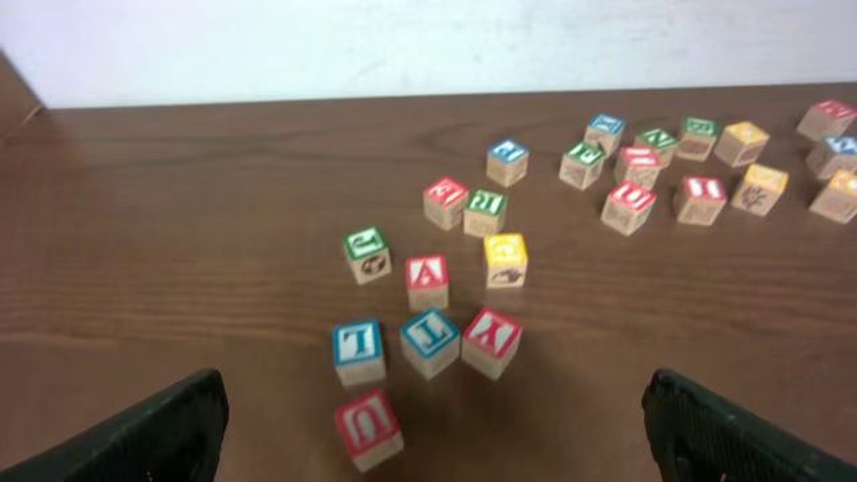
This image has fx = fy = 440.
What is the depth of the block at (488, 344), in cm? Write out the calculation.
True size ~ 4.3 cm
Edges: (473, 368), (507, 316)
Apparent size = sqrt((507 - 473)**2 + (368 - 316)**2) = 62 px
Depth = focal length * true size / apparent size = 440 * 4.3 / 62 = 30.5 cm
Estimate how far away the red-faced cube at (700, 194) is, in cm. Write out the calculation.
True size ~ 4.0 cm
Edges: (698, 223), (702, 178)
Apparent size = sqrt((702 - 698)**2 + (223 - 178)**2) = 45 px
Depth = focal length * true size / apparent size = 440 * 4.0 / 45 = 39.1 cm
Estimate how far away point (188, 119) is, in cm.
54.6
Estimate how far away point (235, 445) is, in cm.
27.6
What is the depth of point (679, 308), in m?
0.329
